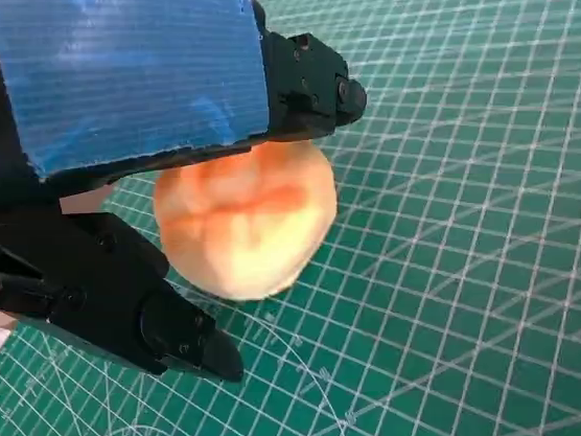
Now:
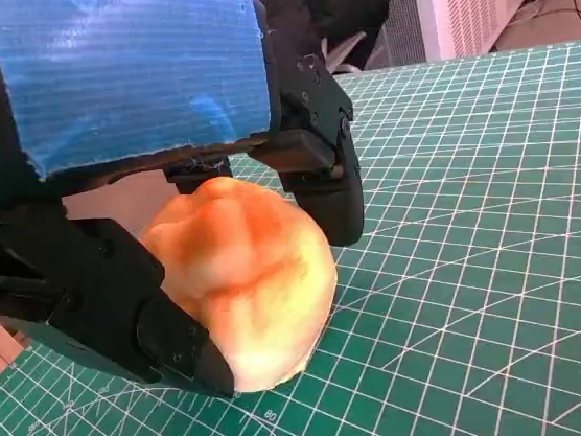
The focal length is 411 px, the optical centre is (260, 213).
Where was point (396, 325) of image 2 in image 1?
[375, 237]
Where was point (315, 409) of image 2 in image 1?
[305, 311]
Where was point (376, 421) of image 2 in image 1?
[355, 319]
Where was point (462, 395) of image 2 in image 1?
[426, 295]
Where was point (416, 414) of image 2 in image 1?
[386, 312]
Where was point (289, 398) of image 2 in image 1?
[284, 303]
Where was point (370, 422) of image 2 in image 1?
[351, 320]
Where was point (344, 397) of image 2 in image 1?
[329, 300]
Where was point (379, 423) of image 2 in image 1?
[358, 320]
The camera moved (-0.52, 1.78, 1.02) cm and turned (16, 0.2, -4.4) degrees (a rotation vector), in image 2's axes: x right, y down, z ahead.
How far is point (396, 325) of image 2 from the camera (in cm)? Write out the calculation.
Same point in image 1: (375, 237)
Lens distortion: small
Without the rotation = (375, 237) rotated by (-16, -0.2, 4.4) degrees = (374, 367)
Shift in y = 367 - 325 = 42 px
Pixels from centre = 367 - 213 = 154 px
Depth = (focal length * move down - pixels from centre * move ahead) / shift = (411 * 1.78 - 154 * 1.02) / 42 = (731.58 - 157.08) / 42 = 574.5 / 42 = 13.7 cm
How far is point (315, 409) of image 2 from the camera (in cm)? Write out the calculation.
Same point in image 1: (305, 311)
Lens distortion: small
Without the rotation = (305, 311) rotated by (-16, -0.2, 4.4) degrees = (295, 448)
Shift in y = 448 - 409 = 39 px
Pixels from centre = 448 - 213 = 235 px
Depth = (focal length * move down - pixels from centre * move ahead) / shift = (411 * 1.78 - 235 * 1.02) / 39 = (731.58 - 239.7) / 39 = 491.88 / 39 = 12.6 cm
